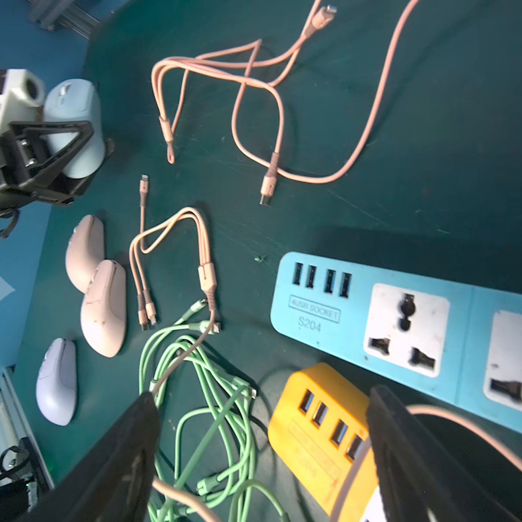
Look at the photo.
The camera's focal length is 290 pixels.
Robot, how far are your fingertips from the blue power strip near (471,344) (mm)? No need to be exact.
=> Approx. 98 mm.
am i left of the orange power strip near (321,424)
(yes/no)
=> Yes.
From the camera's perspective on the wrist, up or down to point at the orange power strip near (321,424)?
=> Down.
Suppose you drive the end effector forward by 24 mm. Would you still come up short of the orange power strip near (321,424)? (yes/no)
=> Yes.
